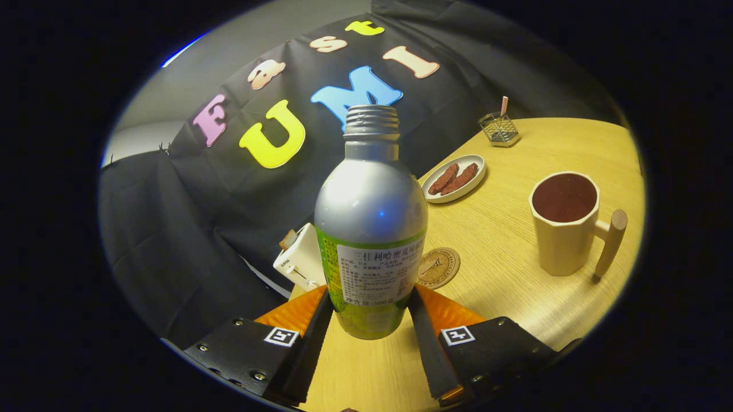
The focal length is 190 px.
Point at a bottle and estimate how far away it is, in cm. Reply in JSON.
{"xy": [370, 216], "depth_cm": 7.8}
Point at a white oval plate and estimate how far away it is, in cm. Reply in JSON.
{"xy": [464, 161], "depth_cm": 49.5}
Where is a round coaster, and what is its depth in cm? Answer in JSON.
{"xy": [441, 261], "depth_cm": 28.8}
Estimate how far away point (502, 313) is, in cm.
15.0
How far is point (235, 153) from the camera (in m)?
0.650
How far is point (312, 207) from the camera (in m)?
0.750
